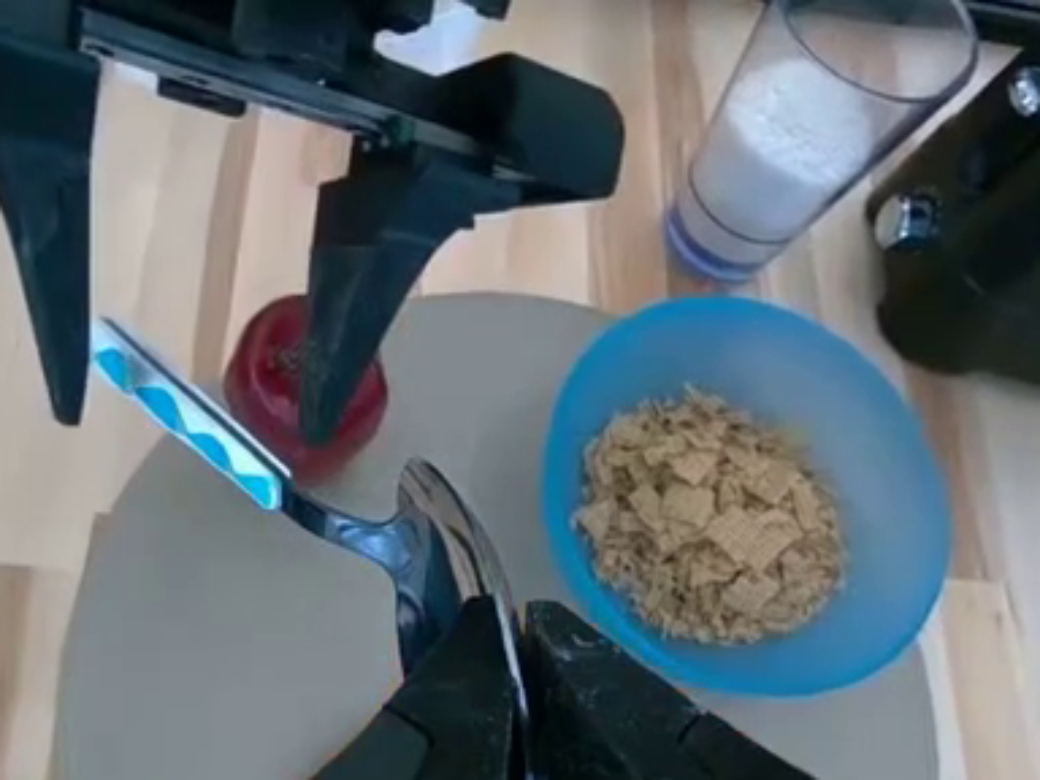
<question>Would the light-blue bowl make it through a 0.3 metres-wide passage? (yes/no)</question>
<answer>Yes.</answer>
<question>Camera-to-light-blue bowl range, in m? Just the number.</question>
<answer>0.403</answer>
